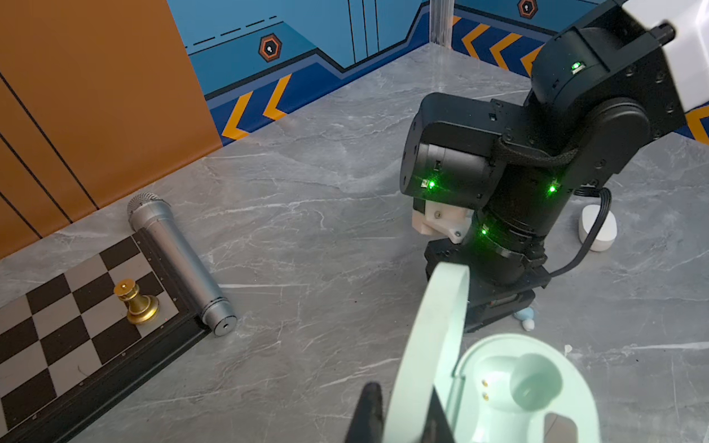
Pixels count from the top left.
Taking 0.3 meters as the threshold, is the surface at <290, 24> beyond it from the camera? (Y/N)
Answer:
Y
